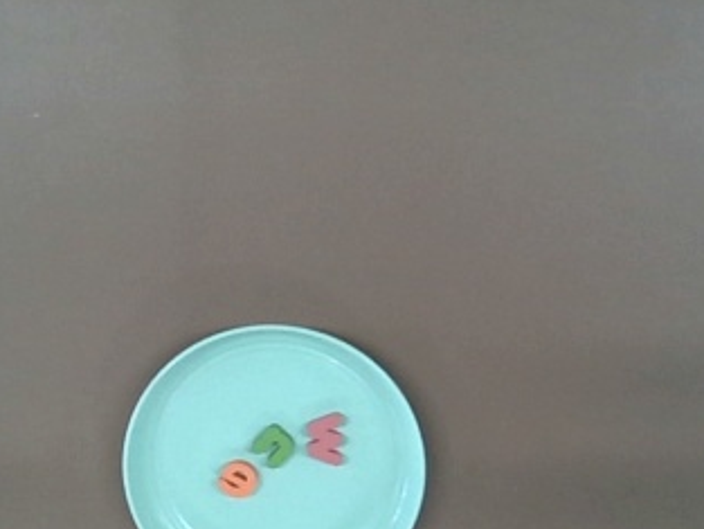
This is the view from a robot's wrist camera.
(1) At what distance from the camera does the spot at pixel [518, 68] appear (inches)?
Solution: ~21.8 inches
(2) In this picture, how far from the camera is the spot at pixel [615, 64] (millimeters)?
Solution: ~555 millimeters
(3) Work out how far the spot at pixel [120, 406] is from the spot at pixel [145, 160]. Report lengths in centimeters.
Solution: ~16.5 centimeters
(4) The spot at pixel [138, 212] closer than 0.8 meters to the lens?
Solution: yes
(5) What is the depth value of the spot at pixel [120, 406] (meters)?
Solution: ~0.578 meters
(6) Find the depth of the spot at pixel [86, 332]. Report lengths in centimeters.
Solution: ~57.2 centimeters
